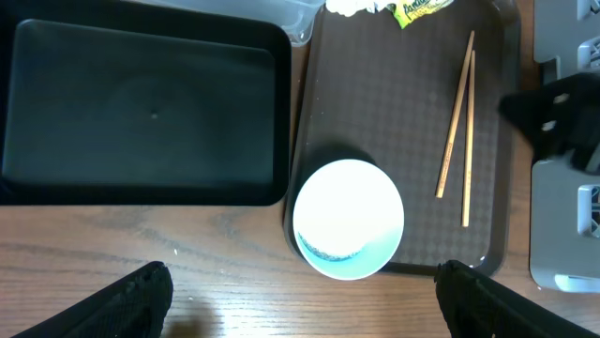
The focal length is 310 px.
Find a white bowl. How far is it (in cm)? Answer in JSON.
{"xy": [349, 209], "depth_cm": 34.3}
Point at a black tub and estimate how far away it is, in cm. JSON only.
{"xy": [144, 87], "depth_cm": 30.8}
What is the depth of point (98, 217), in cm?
28.9
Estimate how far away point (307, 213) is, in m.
0.33
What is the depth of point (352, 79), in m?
0.37
